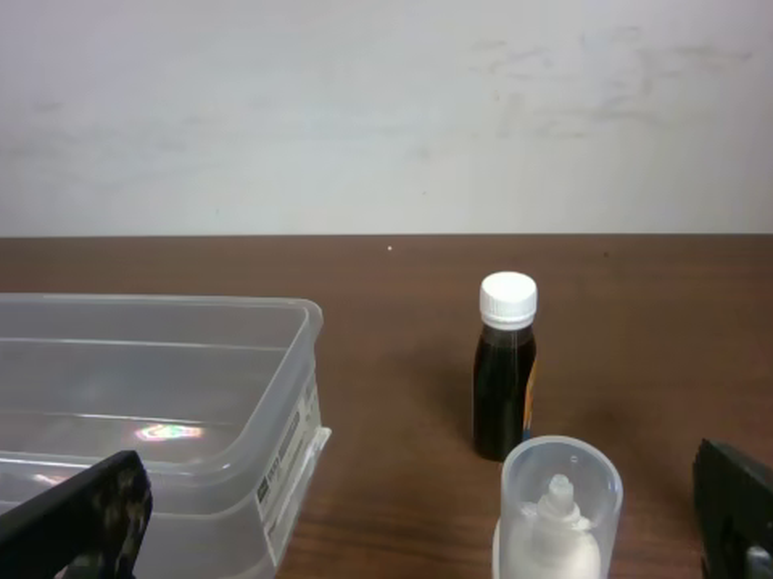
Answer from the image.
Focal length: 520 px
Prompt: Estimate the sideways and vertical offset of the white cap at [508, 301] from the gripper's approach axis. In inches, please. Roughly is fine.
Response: right by 2 inches, down by 2 inches

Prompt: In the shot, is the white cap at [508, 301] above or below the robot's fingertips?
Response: above

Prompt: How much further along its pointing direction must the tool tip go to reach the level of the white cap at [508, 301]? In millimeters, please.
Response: roughly 175 millimeters

